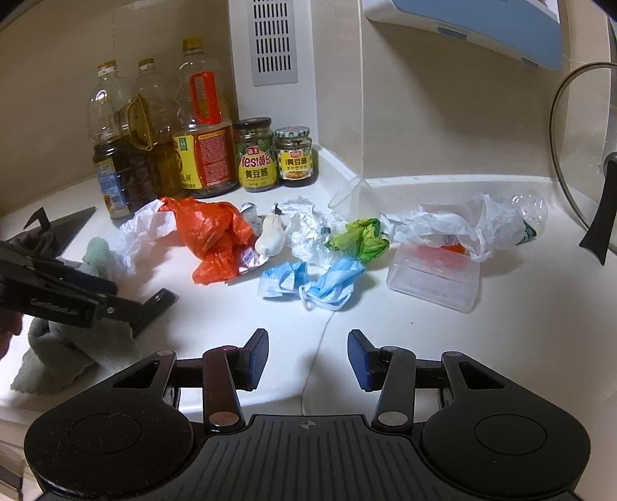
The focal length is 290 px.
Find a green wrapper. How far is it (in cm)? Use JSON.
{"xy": [363, 239], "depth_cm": 26.8}
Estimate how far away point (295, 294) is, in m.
0.273
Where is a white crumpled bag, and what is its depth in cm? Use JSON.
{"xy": [463, 227], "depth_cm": 23.3}
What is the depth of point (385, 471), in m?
0.041
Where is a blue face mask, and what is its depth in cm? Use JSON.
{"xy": [328, 283], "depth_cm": 24.0}
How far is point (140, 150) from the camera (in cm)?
37.9
